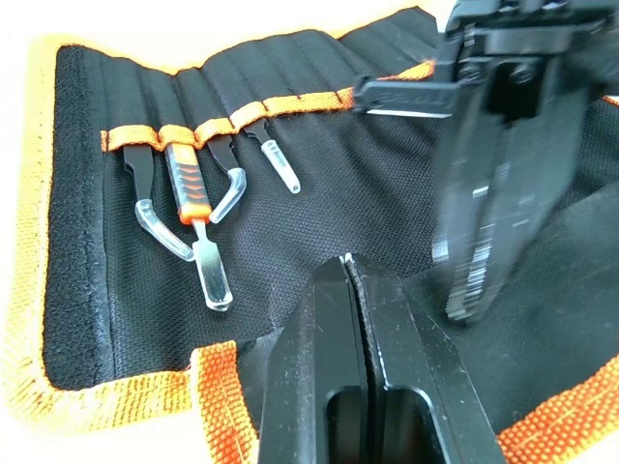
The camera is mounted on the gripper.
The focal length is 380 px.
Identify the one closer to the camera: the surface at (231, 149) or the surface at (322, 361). surface at (322, 361)
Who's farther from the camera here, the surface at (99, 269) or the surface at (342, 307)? surface at (99, 269)
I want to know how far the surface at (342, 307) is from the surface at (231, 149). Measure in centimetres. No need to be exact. 9
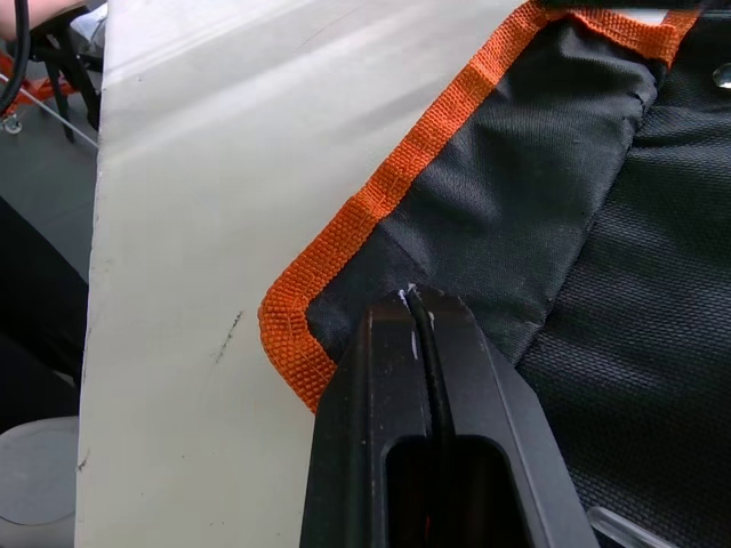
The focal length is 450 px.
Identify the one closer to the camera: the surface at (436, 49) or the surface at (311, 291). surface at (311, 291)
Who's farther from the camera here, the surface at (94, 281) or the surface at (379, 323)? surface at (94, 281)
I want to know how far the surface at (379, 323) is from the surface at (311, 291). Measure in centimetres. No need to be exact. 4
